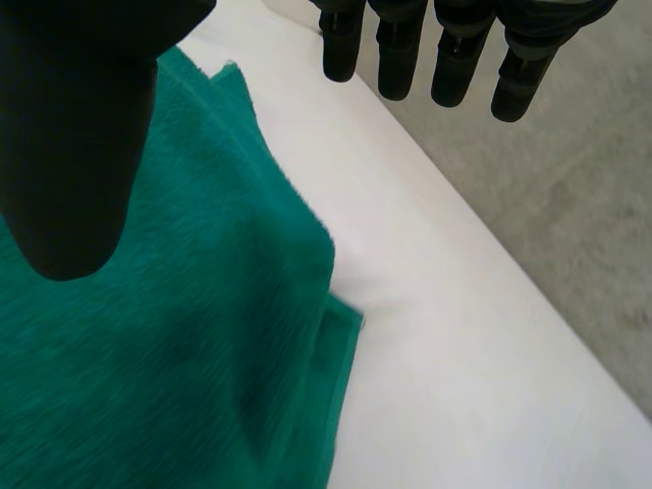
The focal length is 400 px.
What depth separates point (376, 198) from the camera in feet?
1.588

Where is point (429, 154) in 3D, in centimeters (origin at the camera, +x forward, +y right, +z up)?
(71.9, 19.2, 15.6)

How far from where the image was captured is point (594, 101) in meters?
0.538

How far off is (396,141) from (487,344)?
1.304 ft

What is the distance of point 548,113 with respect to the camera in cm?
57.9

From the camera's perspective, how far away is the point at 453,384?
0.324 m

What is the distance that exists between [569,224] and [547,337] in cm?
17.6

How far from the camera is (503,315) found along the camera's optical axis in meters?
0.453

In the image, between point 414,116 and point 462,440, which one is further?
point 414,116

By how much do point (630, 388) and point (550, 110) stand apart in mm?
391

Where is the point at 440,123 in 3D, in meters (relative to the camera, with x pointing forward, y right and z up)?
(0.705, 0.208, 0.207)

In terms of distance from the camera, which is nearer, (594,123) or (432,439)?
(432,439)

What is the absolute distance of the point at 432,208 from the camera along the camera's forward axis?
0.559 m

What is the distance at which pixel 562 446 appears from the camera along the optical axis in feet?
1.154

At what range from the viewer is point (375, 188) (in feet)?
1.637

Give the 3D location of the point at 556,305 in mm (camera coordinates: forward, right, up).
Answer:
(575, 338, -92)

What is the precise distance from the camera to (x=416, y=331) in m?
0.344

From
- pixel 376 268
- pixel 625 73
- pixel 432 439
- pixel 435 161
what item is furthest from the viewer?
pixel 435 161

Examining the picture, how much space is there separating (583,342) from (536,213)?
192mm

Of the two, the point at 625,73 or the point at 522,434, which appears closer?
the point at 522,434

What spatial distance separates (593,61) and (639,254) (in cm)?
26.4

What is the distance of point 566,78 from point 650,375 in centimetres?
40.9

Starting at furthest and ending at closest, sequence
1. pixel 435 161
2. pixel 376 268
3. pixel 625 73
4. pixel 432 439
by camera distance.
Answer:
1. pixel 435 161
2. pixel 625 73
3. pixel 376 268
4. pixel 432 439
